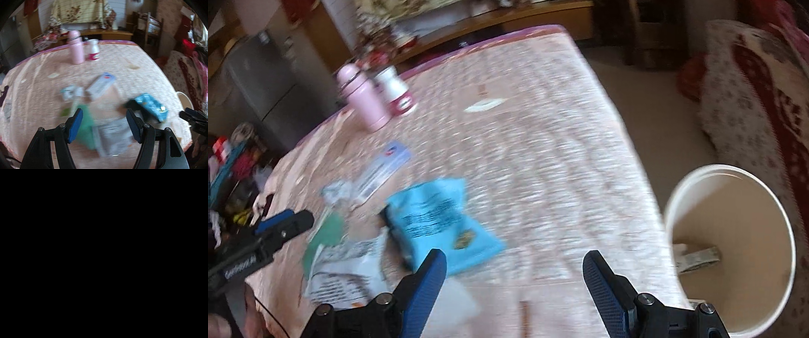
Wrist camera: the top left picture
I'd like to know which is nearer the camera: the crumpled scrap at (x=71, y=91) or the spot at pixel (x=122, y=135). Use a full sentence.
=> Measured from the camera, the closer of the crumpled scrap at (x=71, y=91) and the spot at pixel (x=122, y=135) is the spot at pixel (x=122, y=135).
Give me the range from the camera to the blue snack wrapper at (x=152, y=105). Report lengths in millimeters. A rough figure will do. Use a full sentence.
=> As far as I can tell, the blue snack wrapper at (x=152, y=105) is 193 mm from the camera.
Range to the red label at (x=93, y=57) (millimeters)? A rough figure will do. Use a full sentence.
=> The camera sees the red label at (x=93, y=57) at a depth of 360 mm.
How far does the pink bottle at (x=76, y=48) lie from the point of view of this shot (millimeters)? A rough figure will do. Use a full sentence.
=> From the lens, the pink bottle at (x=76, y=48) is about 302 mm away.
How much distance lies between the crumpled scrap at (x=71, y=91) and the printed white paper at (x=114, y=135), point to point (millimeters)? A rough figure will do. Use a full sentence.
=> In the real scene, the crumpled scrap at (x=71, y=91) and the printed white paper at (x=114, y=135) are separated by 183 mm, point to point.
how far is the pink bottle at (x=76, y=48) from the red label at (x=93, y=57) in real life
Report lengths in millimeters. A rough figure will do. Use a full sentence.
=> The segment joining the red label at (x=93, y=57) and the pink bottle at (x=76, y=48) has a length of 96 mm.
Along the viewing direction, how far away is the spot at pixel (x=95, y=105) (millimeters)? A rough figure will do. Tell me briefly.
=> The spot at pixel (x=95, y=105) sits 234 mm from the camera.
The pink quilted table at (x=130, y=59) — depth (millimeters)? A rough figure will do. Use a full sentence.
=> From the viewpoint of this photo, the pink quilted table at (x=130, y=59) is 402 mm away.
